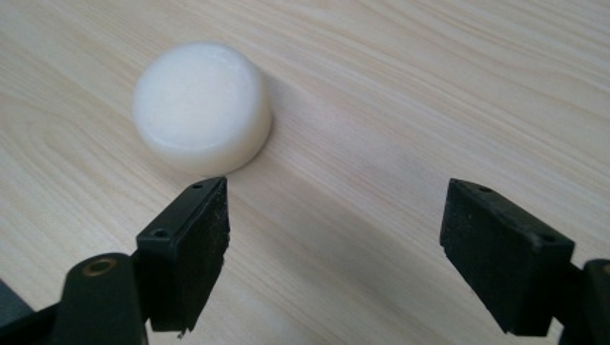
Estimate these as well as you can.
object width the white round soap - 67 mm
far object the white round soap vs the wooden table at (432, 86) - the wooden table
